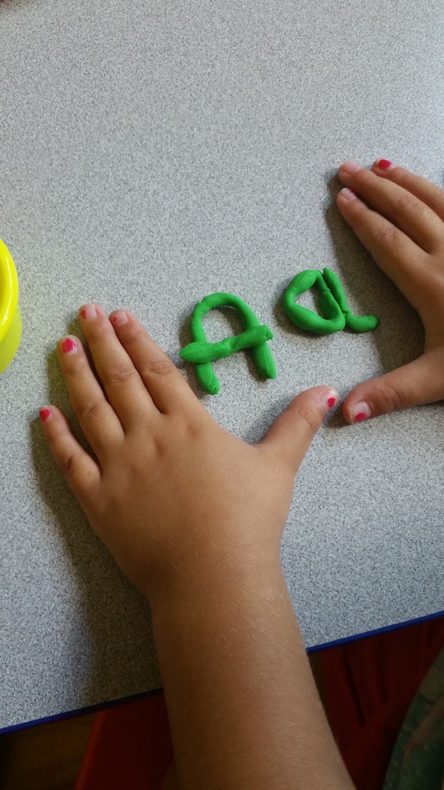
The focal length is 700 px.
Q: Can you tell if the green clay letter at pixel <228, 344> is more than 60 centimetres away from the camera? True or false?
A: False.
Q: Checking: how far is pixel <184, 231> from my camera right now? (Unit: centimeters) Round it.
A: It's about 37 centimetres away.
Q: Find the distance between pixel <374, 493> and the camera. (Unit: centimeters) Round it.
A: I'd estimate 34 centimetres.
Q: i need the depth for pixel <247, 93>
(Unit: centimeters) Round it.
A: Somewhere near 41 centimetres.
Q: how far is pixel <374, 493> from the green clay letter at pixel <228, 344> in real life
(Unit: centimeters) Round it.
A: Close to 10 centimetres.
